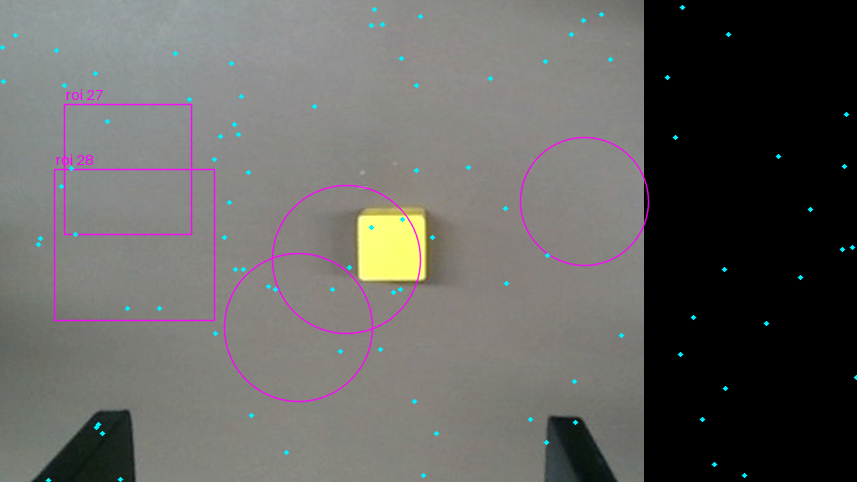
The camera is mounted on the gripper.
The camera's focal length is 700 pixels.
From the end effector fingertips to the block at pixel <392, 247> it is 0.359 m.
